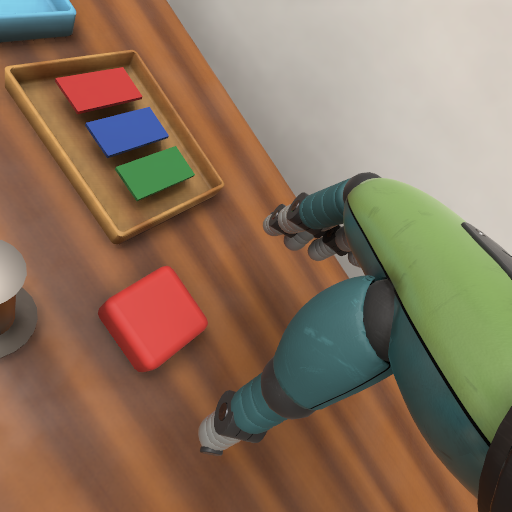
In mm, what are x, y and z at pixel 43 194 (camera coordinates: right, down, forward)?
(-137, -40, 238)

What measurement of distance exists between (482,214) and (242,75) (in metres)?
0.459

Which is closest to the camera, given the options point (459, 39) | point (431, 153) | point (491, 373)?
point (491, 373)

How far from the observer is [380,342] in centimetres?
9.3

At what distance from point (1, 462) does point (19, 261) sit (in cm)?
12.1

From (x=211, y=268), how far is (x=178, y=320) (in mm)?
68

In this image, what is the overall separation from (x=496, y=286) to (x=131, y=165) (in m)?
0.233

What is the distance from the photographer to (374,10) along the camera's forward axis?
48.5cm

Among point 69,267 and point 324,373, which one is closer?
point 324,373

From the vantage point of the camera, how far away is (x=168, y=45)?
339mm

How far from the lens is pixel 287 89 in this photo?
2.038 ft

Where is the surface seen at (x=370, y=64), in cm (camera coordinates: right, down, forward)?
(16.1, -26.9, 51.8)

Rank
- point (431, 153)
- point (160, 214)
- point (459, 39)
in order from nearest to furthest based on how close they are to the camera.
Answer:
point (160, 214) → point (459, 39) → point (431, 153)

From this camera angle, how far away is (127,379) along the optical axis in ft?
0.754

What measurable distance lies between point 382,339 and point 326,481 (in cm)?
24.4

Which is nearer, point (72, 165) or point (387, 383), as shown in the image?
point (72, 165)

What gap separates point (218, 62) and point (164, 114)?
455 millimetres

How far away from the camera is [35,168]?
24.1cm

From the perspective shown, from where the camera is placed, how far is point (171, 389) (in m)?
0.242

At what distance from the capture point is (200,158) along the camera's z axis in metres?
0.301

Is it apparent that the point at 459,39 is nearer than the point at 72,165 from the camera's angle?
No

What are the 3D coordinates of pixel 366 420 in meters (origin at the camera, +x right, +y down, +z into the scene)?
(0.097, 0.144, 0.323)

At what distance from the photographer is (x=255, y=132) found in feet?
2.324
